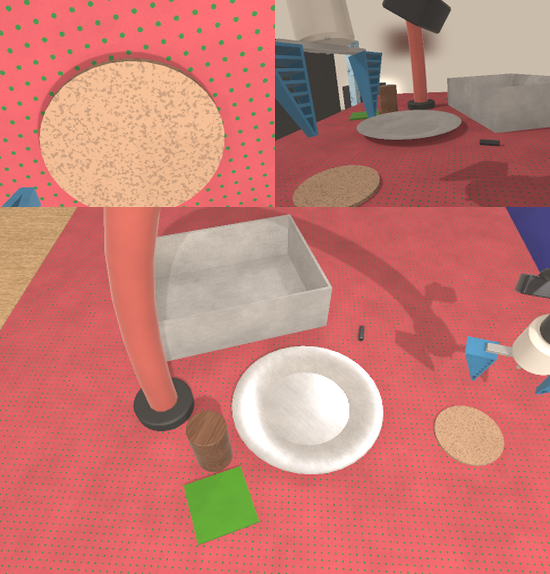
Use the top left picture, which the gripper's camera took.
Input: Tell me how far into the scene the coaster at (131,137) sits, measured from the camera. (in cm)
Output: That's 20.1 cm.
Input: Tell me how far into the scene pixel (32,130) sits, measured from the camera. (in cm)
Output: That's 20.4 cm.
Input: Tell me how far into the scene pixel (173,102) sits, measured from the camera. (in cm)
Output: That's 19.1 cm.
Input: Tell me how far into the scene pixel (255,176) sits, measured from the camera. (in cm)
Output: That's 21.9 cm.
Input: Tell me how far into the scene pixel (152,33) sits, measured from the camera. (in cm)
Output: That's 17.9 cm.
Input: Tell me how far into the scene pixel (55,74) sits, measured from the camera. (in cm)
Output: That's 18.9 cm.
